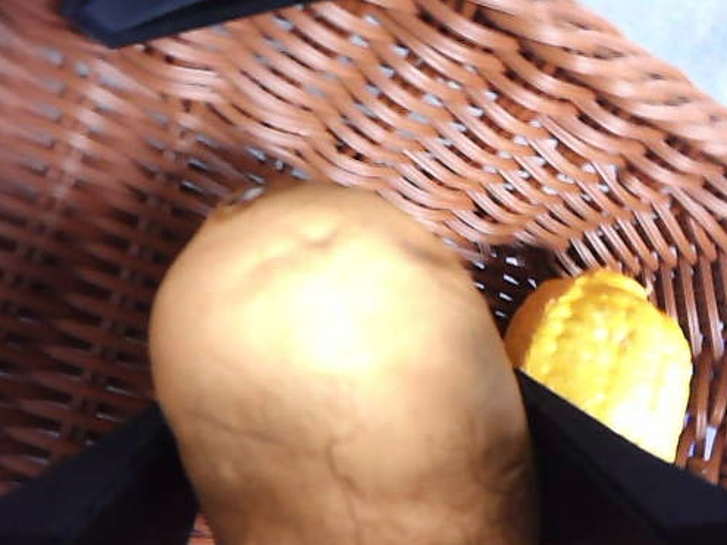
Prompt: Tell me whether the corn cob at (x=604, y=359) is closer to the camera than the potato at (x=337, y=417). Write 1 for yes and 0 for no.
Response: 0

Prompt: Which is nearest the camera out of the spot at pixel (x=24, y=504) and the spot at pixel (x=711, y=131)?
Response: spot at pixel (x=24, y=504)

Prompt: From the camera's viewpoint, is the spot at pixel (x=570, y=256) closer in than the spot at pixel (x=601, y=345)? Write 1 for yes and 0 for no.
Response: 0

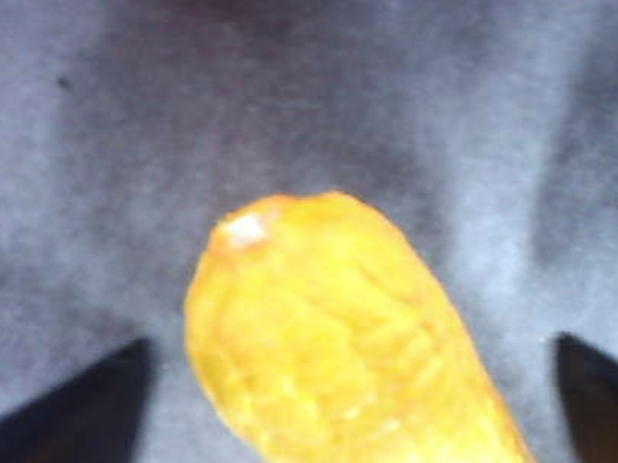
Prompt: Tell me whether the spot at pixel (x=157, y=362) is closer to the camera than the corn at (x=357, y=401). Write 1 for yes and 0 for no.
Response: 0

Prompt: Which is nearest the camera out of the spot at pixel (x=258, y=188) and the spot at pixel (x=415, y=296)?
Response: spot at pixel (x=415, y=296)

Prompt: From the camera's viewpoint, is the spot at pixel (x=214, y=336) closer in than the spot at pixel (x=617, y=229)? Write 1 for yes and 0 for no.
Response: 1

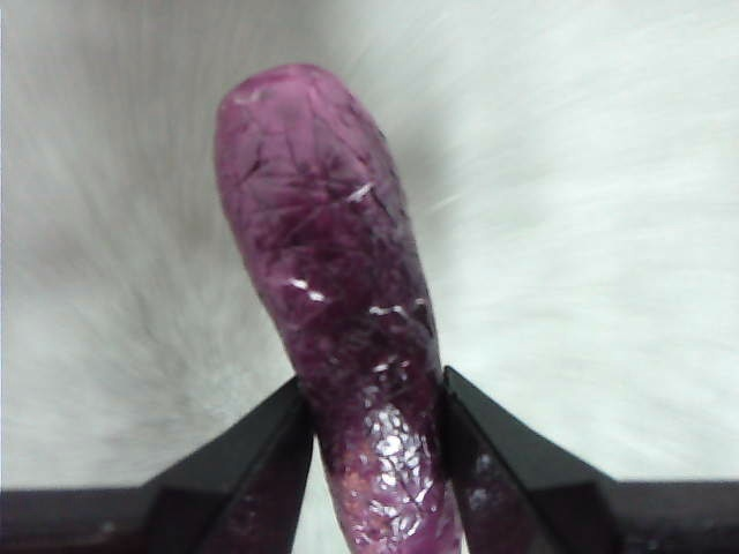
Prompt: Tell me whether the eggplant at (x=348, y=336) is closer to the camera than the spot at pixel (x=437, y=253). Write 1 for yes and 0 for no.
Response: 1

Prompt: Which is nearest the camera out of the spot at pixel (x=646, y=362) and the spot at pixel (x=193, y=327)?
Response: spot at pixel (x=193, y=327)

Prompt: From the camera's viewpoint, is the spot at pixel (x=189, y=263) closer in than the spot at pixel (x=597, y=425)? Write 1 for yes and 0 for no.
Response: 1

